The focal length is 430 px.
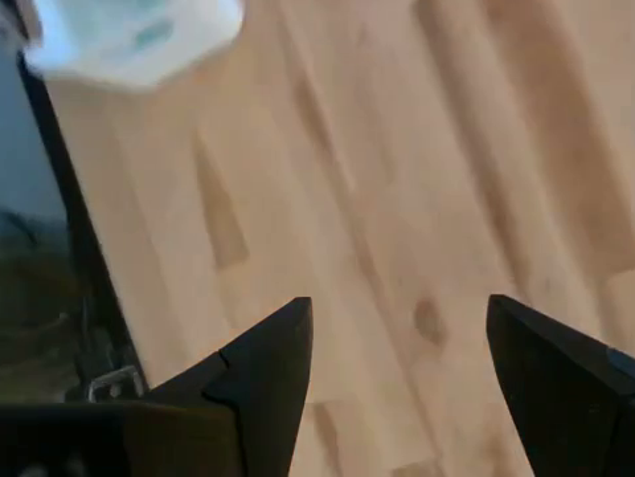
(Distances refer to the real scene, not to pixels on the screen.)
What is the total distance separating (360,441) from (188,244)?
0.21m

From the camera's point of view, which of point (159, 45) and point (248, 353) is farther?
point (159, 45)

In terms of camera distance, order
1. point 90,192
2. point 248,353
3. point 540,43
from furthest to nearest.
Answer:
point 90,192, point 540,43, point 248,353

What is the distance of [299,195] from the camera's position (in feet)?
1.10

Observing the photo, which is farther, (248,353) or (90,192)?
(90,192)

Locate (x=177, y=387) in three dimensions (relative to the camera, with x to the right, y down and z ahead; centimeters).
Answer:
(-2.1, 2.2, 6.6)

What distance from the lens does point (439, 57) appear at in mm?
297

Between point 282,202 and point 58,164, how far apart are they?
217mm

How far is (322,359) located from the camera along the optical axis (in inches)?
13.16

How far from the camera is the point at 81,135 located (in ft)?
1.31

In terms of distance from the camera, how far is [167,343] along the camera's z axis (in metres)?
0.38

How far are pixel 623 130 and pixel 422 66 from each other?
0.14 m

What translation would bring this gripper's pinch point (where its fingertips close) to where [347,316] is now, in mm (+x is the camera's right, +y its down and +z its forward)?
(1, 40, 219)

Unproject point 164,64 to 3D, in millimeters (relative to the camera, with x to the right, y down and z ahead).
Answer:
(-114, -131, 336)

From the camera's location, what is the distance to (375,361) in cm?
32.1

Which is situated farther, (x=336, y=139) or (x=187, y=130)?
(x=187, y=130)

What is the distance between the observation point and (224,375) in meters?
0.07

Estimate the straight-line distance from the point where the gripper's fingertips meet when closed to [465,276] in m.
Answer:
0.21

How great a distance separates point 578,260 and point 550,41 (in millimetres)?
149

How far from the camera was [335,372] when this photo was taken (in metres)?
0.33

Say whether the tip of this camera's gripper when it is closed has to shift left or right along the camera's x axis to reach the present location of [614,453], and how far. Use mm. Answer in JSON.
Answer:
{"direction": "right", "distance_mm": 19}

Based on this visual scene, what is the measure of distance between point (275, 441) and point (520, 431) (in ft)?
0.16

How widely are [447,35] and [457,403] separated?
26.4 cm

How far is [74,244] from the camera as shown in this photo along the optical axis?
0.41m

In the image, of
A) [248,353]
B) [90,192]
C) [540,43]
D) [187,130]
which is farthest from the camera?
[90,192]

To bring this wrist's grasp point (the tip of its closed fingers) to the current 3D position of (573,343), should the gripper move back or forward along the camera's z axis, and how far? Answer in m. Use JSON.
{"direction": "back", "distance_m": 0.035}

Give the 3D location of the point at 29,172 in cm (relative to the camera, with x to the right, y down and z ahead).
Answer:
(-26.0, -5.9, 41.8)
